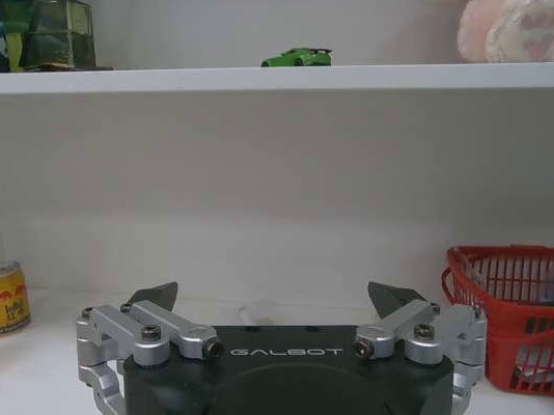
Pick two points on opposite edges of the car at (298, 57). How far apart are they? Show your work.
Physical size ≈ 6.6 cm
Edges: (270, 57), (331, 57)
Size in pixels = 331 - 270 = 61 px
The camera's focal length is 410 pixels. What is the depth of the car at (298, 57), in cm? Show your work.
Distance from the camera = focal length × physical size / size in pixels = 410 × 6.6 / 61 = 44.4 cm
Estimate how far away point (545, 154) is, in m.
0.543
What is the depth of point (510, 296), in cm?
57.2
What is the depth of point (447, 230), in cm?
58.6
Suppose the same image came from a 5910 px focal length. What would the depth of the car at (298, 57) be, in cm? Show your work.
Distance from the camera = focal length × physical size / size in pixels = 5910 × 6.6 / 61 = 639.4 cm
